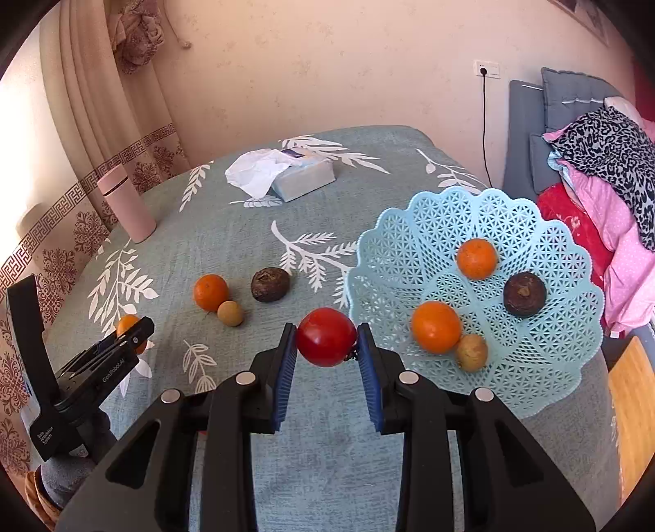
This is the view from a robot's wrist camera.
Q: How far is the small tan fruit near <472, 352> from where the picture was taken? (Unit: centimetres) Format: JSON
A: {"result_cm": 14.6}
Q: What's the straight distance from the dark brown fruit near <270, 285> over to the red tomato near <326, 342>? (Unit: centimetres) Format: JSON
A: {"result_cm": 14.0}
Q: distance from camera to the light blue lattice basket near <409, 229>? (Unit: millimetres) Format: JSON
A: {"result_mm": 232}
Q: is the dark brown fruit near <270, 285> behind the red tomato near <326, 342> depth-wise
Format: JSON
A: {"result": true}
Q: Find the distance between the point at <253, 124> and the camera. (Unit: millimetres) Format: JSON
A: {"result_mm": 940}
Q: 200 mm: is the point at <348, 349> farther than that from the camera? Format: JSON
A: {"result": false}
